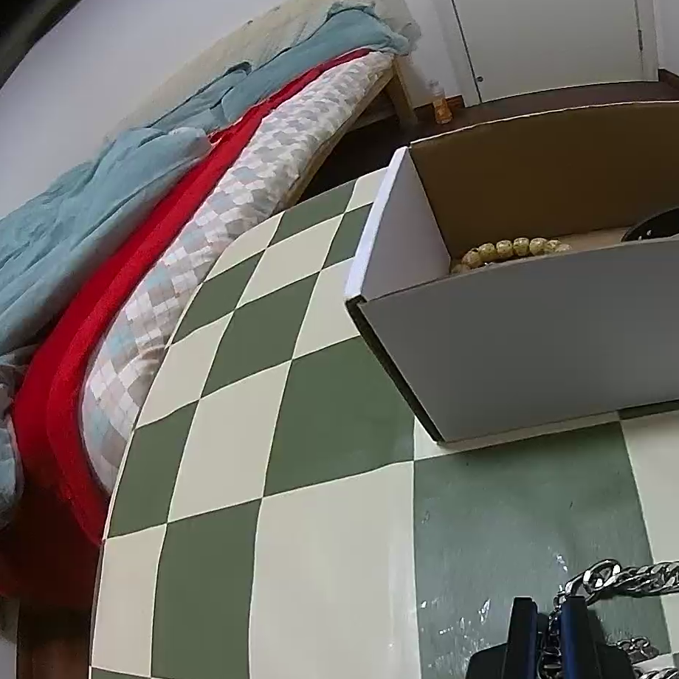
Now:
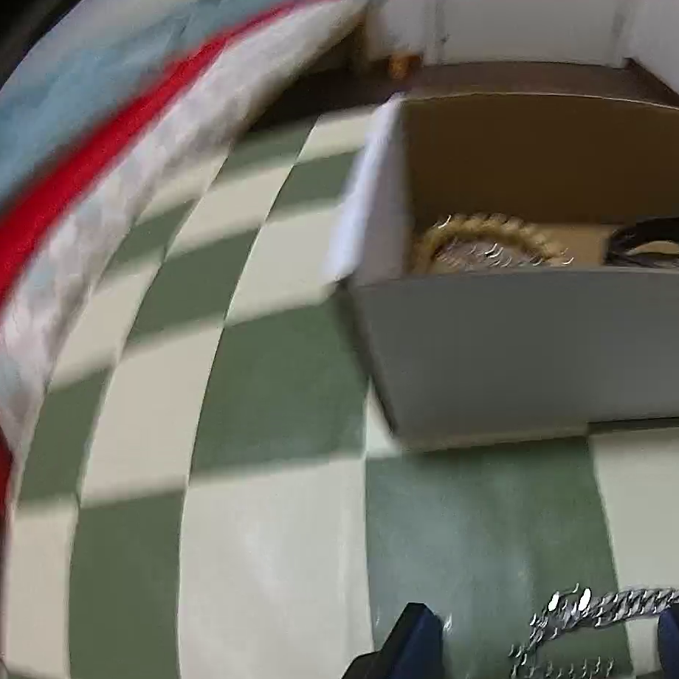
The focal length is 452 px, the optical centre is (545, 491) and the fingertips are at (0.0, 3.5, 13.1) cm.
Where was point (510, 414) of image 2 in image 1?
[540, 407]
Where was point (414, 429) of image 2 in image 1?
[453, 432]
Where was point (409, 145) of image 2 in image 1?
[425, 184]
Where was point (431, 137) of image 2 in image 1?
[445, 173]
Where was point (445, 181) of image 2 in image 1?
[469, 214]
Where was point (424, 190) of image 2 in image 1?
[449, 225]
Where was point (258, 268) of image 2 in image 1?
[319, 308]
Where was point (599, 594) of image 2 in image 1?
[630, 569]
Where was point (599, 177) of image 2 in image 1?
[613, 182]
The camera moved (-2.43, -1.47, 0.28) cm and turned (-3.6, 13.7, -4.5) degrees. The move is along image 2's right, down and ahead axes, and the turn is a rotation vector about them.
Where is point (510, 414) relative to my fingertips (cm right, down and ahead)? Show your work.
In image 1: (540, 407)
Lens distortion: small
With the camera's turn undone = (540, 407) rotated by (3.6, -13.7, 4.5) degrees = (437, 370)
Disparity in x = 437 - 510 = -73 px
Pixels from centre = 437 - 545 = -108 px
Depth = (focal length * move right - pixels from centre * move ahead) / disparity = (452 * (-2.43) - (-108) * 0.28) / (-73) = (-1098.36 - (-30.24)) / (-73) = -1068.12 / (-73) = 14.6 cm
Right of the camera = (x - centre x) * depth / focal length = (510 - 545) * 14.6 / 452 = -1.1 cm
Down from the camera = (y - centre y) * depth / focal length = (414 - 491) * 14.6 / 452 = -2.5 cm
Offset = (right, down, depth) - fingertips = (-1.1, -2.5, 14.6) - (0.0, 3.5, 13.1) = (-1.1, -6.0, 1.5) cm
If I closed now, would that point be between the fingertips? no
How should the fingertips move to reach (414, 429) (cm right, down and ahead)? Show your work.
In image 1: (453, 432)
Lens distortion: small
With the camera's turn undone = (453, 432) rotated by (3.6, -13.7, 4.5) degrees = (337, 384)
Disparity in x = 337 - 414 = -77 px
Pixels from centre = 337 - 545 = -208 px
Depth = (focal length * move right - pixels from centre * move ahead) / disparity = (452 * (-2.43) - (-208) * 0.28) / (-77) = (-1098.36 - (-58.24)) / (-77) = -1040.12 / (-77) = 13.5 cm
Right of the camera: about -4.1 cm
Down from the camera: about -1.9 cm
Offset = (right, down, depth) - fingertips = (-4.1, -1.9, 13.5) - (0.0, 3.5, 13.1) = (-4.1, -5.4, 0.4) cm
If I closed now, would that point be between the fingertips? no
